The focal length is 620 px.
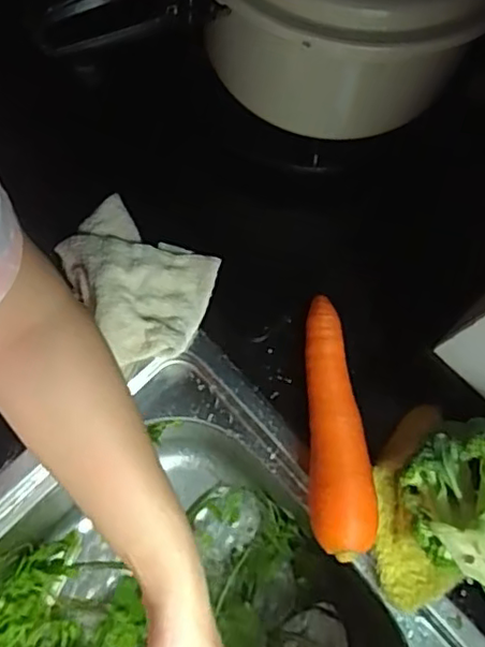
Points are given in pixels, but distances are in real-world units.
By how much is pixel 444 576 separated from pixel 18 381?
0.363 metres

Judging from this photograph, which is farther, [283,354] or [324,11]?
[283,354]

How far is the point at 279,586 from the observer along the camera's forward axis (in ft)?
2.313

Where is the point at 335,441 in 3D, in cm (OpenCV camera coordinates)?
(7.3, 8.8, 52.5)

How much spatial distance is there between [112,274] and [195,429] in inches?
8.71

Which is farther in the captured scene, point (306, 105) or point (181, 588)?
point (306, 105)

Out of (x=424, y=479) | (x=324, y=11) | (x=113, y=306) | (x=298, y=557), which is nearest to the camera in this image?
(x=324, y=11)

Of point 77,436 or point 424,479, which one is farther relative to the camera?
point 424,479

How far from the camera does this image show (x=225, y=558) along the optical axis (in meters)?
0.719

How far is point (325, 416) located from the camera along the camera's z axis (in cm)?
53.7

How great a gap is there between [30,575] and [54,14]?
1.848 ft

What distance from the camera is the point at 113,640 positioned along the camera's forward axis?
68.9cm

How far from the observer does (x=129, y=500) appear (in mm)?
418

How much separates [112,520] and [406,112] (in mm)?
402

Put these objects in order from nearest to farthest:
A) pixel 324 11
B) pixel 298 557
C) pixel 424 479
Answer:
1. pixel 324 11
2. pixel 424 479
3. pixel 298 557

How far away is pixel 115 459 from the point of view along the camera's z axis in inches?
16.30

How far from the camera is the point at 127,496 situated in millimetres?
417

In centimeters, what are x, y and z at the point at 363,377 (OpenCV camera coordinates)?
(12.7, 5.0, 68.9)

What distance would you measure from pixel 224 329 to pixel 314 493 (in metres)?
0.159

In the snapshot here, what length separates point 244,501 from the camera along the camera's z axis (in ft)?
2.392

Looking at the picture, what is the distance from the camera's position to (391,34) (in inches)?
15.52

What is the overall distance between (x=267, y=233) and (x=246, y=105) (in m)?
0.157

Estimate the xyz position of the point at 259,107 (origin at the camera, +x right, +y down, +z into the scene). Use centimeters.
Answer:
(1.5, -19.9, 54.0)
